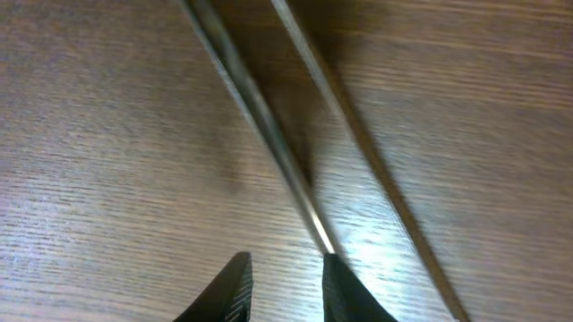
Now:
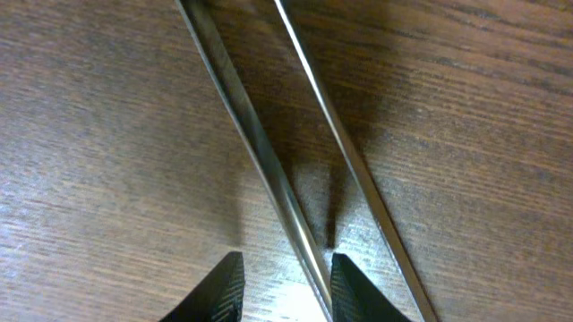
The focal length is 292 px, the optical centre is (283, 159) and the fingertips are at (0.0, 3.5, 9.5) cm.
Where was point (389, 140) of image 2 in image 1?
[366, 48]
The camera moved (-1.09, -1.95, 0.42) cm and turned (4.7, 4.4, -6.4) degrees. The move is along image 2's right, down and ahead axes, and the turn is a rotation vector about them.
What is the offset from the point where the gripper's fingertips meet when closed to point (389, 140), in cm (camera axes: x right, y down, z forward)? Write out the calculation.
Same point in image 1: (366, 48)
Lens distortion: small
Without the rotation = (366, 48) rotated by (-4.7, -4.4, 6.4) degrees = (350, 85)
Shift in y = 85 − 140 = -55 px
Pixels from centre = 85 − 159 = -74 px
Depth = (focal length × move down − pixels from centre × move ahead) ÷ shift = (292 × (-1.95) − (-74) × 0.42) ÷ (-55) = (-569.4 − (-31.08)) ÷ (-55) = -538.32 ÷ (-55) = 9.8 cm
Right of the camera = (x − centre x) × depth ÷ focal length = (389 − 283) × 9.8 ÷ 292 = 3.6 cm
Down from the camera = (y − centre y) × depth ÷ focal length = (140 − 159) × 9.8 ÷ 292 = -0.6 cm
From the fingertips = (right, down, depth) − fingertips = (3.6, -0.6, 9.8) − (0.0, 3.5, 9.5) = (3.6, -4.1, 0.3) cm
Between the fingers? no
